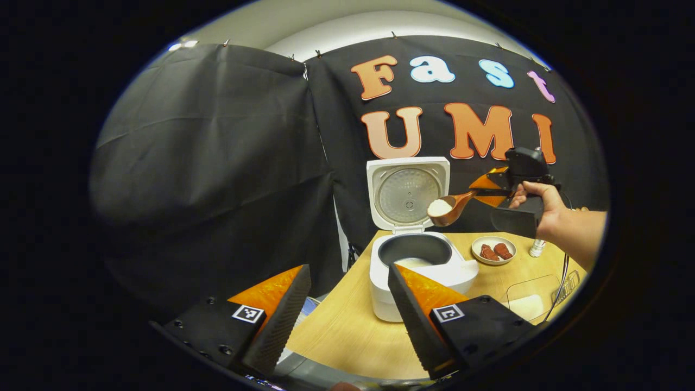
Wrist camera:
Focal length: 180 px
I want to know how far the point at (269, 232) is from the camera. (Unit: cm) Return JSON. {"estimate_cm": 67.2}
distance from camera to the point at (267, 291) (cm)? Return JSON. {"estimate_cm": 9.3}
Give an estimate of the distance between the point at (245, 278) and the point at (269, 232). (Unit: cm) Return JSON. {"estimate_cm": 25.3}
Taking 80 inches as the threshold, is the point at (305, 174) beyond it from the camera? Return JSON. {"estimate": false}
